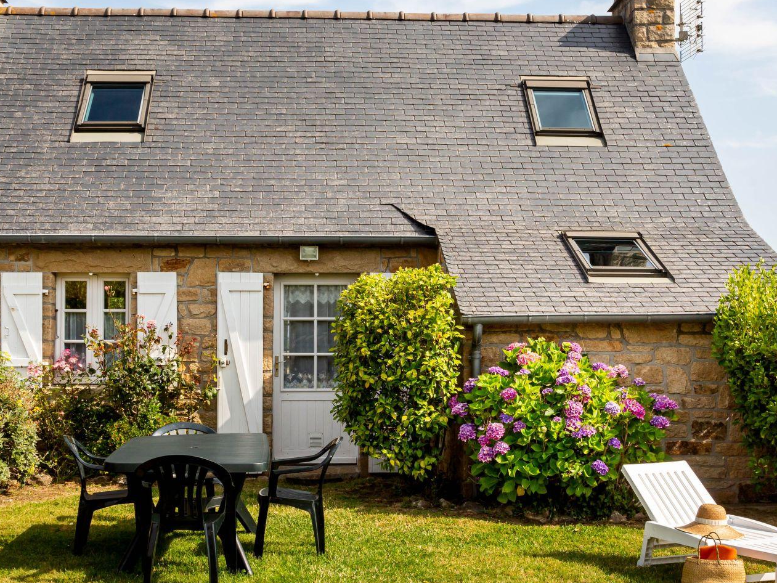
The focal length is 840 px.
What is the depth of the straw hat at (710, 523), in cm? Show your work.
Edges: (676, 527), (743, 535)
Actual size ≈ 40.7 cm
Apparent size = √((743 − 676)² + (535 − 527)²) = 67 px
Distance from the camera = focal length × actual size ÷ apparent size = 840 × 40.7 ÷ 67 = 510.3 cm
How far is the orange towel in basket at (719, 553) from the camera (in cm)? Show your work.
Edges: (698, 552), (737, 552)
Actual size ≈ 22.2 cm
Apparent size = 737 − 698 = 39 px
Distance from the camera = focal length × actual size ÷ apparent size = 840 × 22.2 ÷ 39 = 478.2 cm
